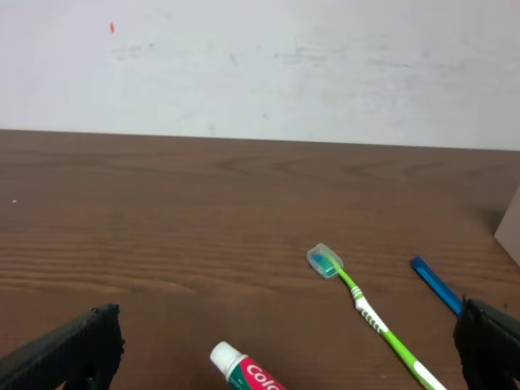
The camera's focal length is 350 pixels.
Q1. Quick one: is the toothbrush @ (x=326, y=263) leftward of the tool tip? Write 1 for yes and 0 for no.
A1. 0

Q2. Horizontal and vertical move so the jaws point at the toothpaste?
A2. 2.2 cm left, then 13.4 cm down

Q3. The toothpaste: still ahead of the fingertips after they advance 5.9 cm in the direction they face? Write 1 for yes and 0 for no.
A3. 1

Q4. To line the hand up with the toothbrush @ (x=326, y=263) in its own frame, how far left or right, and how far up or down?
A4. 4.4 cm right, then 14.0 cm down

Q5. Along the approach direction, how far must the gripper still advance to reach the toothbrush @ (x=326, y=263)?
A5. 21.1 cm

